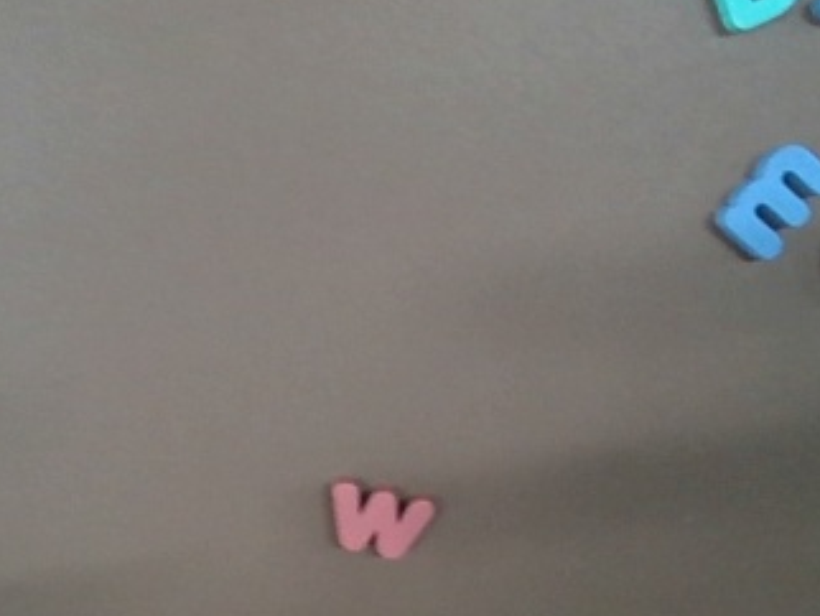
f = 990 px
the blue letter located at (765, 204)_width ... 0.025 metres.
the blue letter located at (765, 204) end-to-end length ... 0.039 metres.
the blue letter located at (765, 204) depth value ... 0.335 metres.
